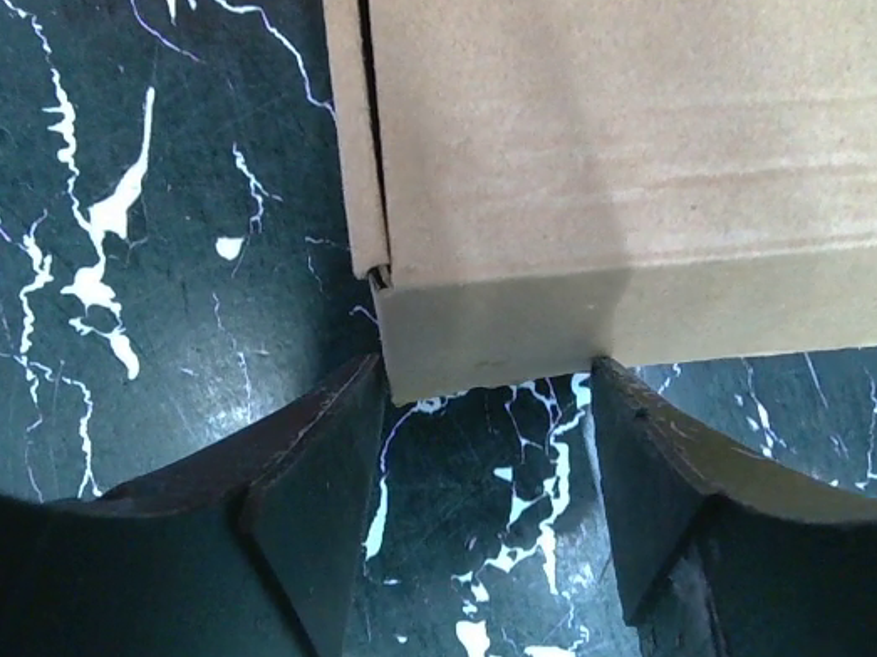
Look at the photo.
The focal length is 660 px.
<question>How far is the fingertip position from the box @ x=678, y=119 (centimetres)? A rough figure will do. Spell it out.</question>
<answer>seven centimetres</answer>
